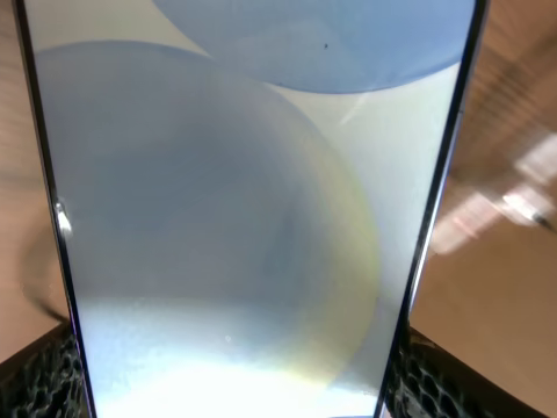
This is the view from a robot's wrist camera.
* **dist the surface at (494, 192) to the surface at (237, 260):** 51 cm
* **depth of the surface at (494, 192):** 50 cm
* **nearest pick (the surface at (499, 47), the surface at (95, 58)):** the surface at (95, 58)
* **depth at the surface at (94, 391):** 9 cm
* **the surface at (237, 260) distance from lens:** 8 cm
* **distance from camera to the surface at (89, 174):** 7 cm
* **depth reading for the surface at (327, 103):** 7 cm
